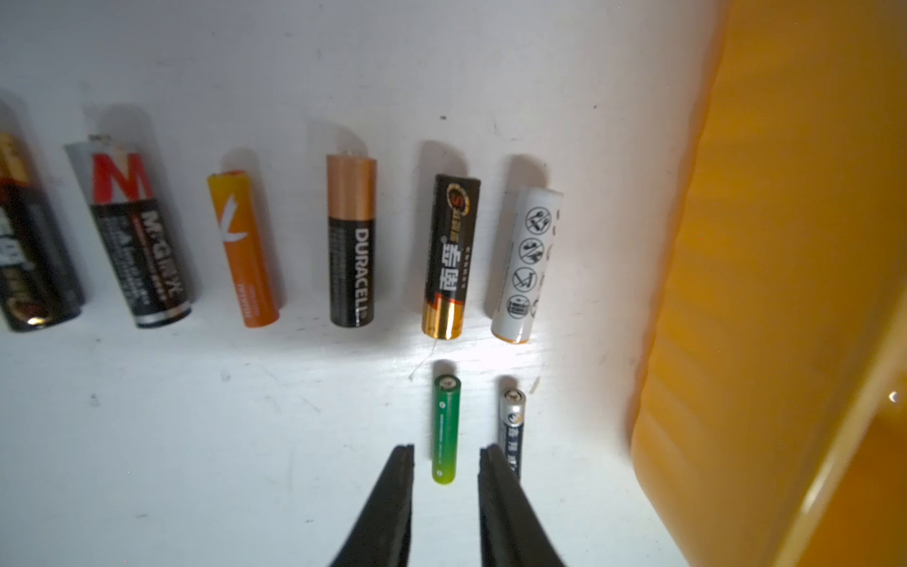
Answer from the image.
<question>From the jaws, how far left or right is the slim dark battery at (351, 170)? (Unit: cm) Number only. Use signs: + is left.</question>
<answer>2.7</answer>
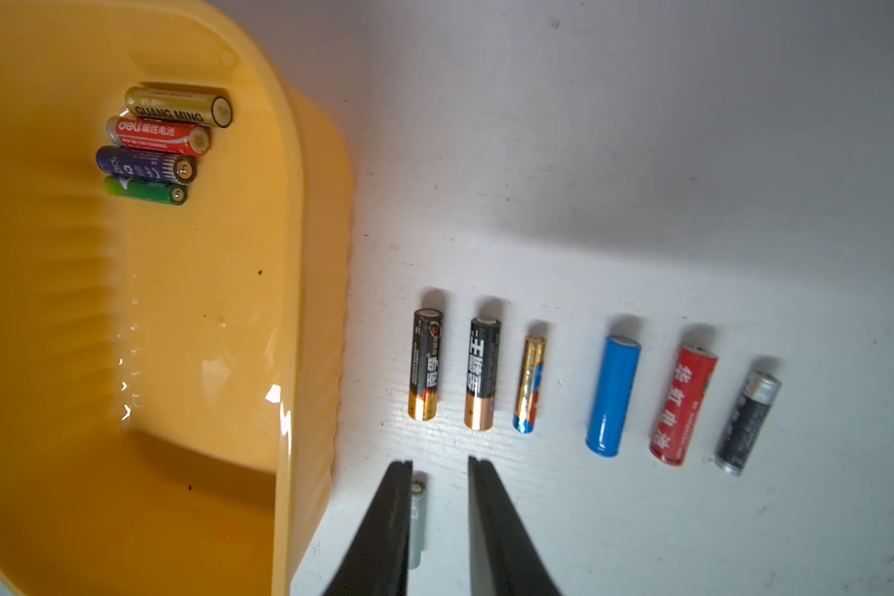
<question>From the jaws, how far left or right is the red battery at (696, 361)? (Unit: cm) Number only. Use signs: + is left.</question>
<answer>-10.5</answer>
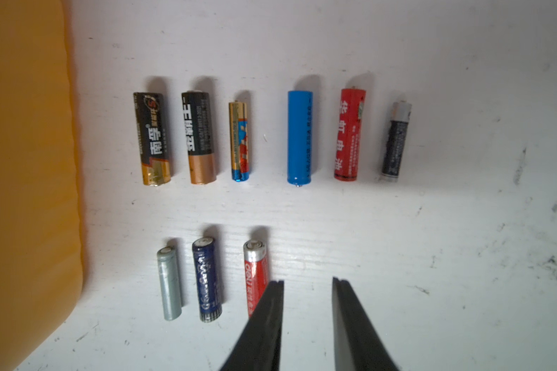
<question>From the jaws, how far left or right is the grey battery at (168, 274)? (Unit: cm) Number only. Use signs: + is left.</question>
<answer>8.4</answer>
